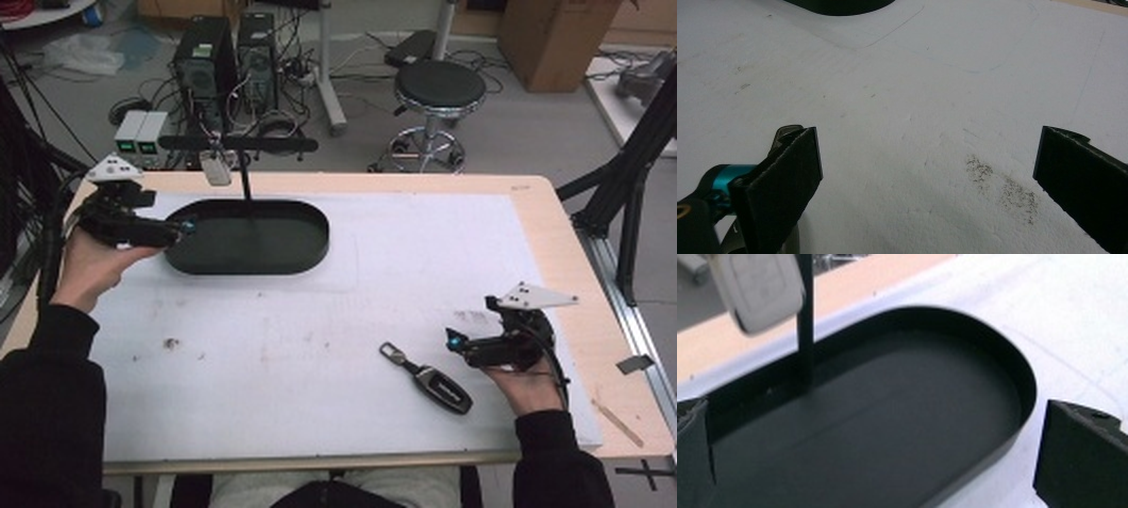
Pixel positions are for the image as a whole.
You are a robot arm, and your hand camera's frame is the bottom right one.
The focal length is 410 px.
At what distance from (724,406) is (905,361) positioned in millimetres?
157

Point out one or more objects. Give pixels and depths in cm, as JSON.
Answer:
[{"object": "grey fob", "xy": [754, 266], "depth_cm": 18.6}]

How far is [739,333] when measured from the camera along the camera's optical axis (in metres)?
0.387

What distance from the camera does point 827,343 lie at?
1.092 ft

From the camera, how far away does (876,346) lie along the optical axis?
0.367 m

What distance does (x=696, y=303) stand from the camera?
1.344 meters

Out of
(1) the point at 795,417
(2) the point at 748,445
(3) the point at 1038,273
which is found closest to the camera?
(2) the point at 748,445

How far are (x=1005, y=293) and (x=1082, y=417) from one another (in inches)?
14.55

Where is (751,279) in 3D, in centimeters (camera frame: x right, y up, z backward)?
(-7.3, 4.9, -18.9)

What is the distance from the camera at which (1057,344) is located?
0.399 m

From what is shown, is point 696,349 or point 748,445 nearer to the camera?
point 748,445

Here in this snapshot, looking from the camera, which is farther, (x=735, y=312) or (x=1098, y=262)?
(x=1098, y=262)

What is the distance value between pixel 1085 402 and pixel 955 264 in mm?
207

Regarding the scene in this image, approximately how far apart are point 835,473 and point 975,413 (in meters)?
0.122

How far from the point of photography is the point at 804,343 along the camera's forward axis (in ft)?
0.955

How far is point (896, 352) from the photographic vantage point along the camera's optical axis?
1.201 feet

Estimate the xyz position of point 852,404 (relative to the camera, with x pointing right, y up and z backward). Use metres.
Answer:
(-0.041, -0.019, -0.322)

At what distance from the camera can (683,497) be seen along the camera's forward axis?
75mm
